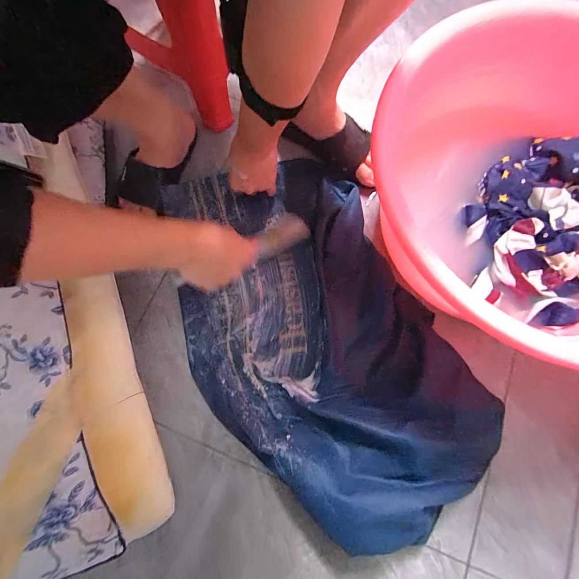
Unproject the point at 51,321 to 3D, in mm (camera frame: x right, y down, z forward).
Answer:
(-289, 38, 346)

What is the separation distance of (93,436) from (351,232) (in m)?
0.463

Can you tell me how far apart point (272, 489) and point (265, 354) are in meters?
0.197

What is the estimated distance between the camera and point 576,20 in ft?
1.335

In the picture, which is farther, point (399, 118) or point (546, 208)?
point (546, 208)

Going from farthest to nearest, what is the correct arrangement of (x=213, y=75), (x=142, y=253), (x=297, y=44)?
1. (x=213, y=75)
2. (x=142, y=253)
3. (x=297, y=44)

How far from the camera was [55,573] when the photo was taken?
29.7cm

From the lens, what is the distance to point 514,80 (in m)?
0.478

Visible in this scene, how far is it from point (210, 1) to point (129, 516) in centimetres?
69.3

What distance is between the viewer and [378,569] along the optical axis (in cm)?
40.7

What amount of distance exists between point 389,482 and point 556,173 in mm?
528

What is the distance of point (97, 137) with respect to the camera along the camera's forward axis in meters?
0.502

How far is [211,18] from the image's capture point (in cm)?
42.6

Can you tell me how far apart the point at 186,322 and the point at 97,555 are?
0.291m

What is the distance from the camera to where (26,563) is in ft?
0.908

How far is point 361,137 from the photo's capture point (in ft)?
1.677

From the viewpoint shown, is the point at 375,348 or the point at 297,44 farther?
the point at 375,348

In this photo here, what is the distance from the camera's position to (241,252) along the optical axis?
0.413m

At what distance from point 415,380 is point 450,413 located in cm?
6.0

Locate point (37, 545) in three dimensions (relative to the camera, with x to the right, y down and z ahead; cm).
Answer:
(-24.8, 25.2, 28.1)

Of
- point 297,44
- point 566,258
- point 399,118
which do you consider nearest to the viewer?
point 297,44

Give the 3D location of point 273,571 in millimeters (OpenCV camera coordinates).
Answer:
(-23, 403, 409)

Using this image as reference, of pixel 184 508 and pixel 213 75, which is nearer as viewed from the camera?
pixel 184 508
